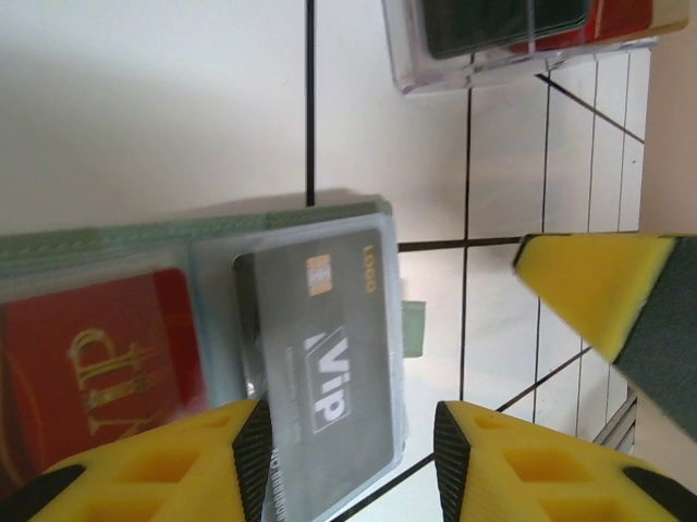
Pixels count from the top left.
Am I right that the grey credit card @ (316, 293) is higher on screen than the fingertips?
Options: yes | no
yes

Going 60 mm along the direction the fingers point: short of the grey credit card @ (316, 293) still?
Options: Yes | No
No

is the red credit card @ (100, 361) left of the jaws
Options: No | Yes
Yes

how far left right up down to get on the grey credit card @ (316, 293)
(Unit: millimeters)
Left by 10 mm; up by 8 mm.

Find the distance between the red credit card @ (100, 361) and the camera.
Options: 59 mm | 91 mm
91 mm

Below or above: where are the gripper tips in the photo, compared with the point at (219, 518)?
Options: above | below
above

